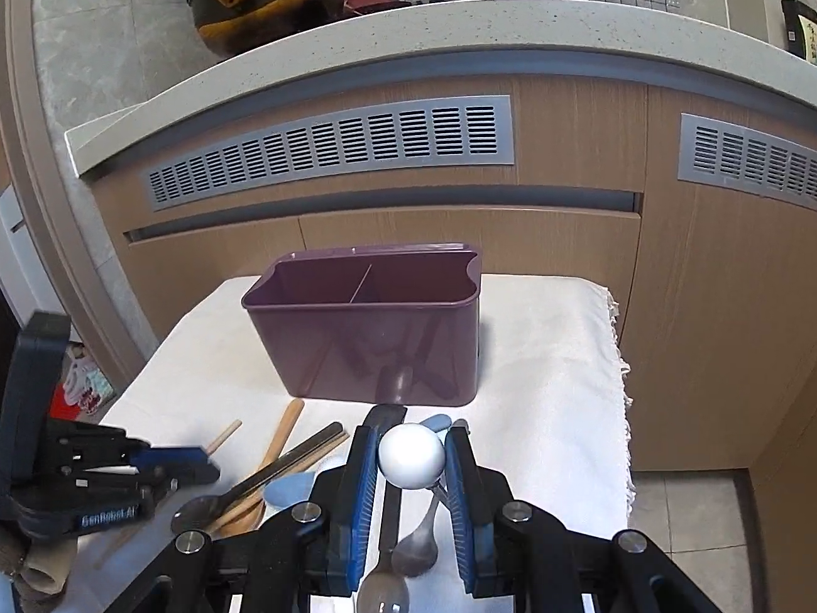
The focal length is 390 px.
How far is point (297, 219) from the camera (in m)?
0.503
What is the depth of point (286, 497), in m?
0.248
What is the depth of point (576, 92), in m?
0.314
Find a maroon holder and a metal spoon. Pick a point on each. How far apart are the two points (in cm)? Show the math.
Maroon holder: at (379, 322), depth: about 27.2 cm
Metal spoon: at (382, 601), depth: about 19.6 cm
Gap in the image plane: about 17.1 cm
Depth gap = 27.2 - 19.6 = 7.6 cm
Total distance = sqrt(gap in the image plane^2 + depth gap^2) = sqrt(17.1^2 + 7.6^2) = 18.7 cm
